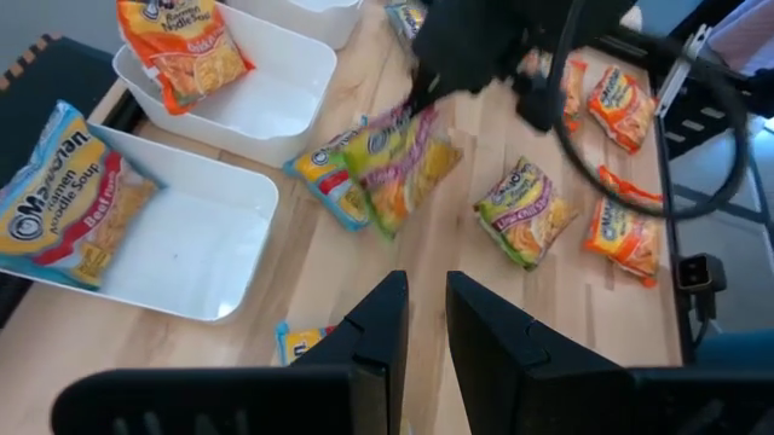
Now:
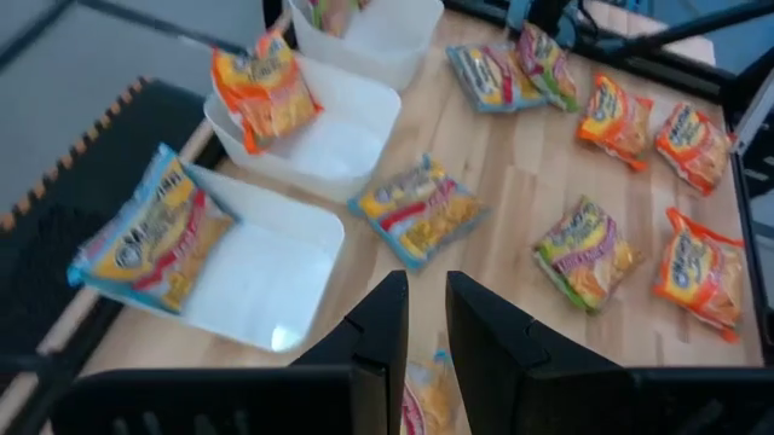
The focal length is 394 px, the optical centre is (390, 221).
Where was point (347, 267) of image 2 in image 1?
[285, 233]
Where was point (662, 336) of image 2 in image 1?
[591, 286]
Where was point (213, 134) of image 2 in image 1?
[127, 93]
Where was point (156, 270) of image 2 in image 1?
[64, 241]
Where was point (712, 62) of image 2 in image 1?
[640, 28]
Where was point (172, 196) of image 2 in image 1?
[77, 159]
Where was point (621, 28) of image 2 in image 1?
out of view
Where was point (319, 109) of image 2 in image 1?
[250, 67]
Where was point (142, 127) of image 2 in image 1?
[52, 92]
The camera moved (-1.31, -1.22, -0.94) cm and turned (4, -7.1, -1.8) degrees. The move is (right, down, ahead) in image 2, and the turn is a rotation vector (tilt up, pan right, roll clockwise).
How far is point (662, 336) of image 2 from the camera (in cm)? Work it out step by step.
Same point in image 1: (591, 286)
Lens distortion: small
Without the rotation = (591, 286) rotated by (-4, 7.1, 1.8) degrees = (658, 329)
Disparity in y = 329 - 336 = -7 px, too small to triangulate
Depth: about 47.5 cm
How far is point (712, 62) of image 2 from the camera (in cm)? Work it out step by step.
Same point in image 1: (640, 28)
Lens distortion: small
Without the rotation = (640, 28) rotated by (-4, 7.1, 1.8) degrees = (711, 54)
Disparity in y = 54 - 62 = -8 px, too small to triangulate
Depth: about 72.8 cm
